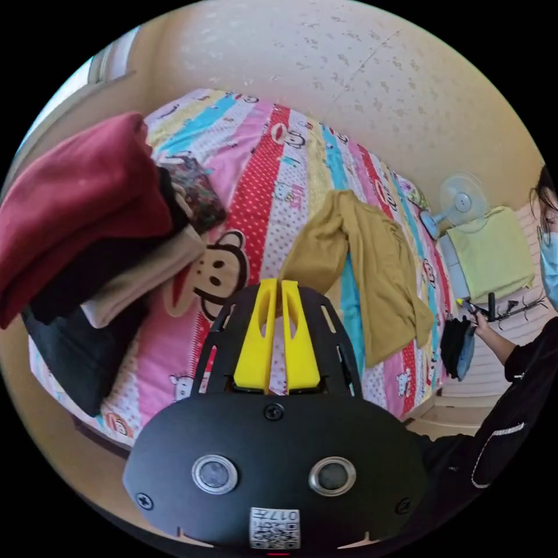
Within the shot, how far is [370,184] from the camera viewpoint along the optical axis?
58.2cm

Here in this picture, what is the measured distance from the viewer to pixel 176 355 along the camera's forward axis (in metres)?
0.20

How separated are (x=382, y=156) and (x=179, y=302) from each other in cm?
126.2

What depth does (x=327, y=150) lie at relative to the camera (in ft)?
1.70

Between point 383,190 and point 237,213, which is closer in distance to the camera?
point 237,213

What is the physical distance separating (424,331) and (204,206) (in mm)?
705

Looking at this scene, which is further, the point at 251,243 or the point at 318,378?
the point at 251,243

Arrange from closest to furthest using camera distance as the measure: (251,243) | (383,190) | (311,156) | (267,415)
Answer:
(267,415), (251,243), (311,156), (383,190)

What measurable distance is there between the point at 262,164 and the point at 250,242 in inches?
9.58

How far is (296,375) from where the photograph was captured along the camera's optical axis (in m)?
0.06

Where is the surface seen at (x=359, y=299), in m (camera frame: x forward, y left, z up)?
(0.353, -0.181, -0.036)

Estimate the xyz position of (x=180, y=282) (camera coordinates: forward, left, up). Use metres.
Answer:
(0.229, 0.158, 0.003)

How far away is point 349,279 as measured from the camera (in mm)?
356

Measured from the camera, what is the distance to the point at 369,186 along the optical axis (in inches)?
22.51

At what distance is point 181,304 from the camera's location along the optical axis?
22.2 centimetres

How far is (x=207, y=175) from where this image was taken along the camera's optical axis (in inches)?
11.34

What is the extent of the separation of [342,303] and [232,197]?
1.029 ft

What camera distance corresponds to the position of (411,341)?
1.302 feet

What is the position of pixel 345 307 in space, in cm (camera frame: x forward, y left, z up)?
(33.1, -13.7, -4.9)

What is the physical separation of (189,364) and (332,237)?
14.72 inches

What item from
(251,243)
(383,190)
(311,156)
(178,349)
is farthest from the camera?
(383,190)

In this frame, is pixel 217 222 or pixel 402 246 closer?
pixel 217 222

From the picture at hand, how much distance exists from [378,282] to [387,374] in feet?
0.80
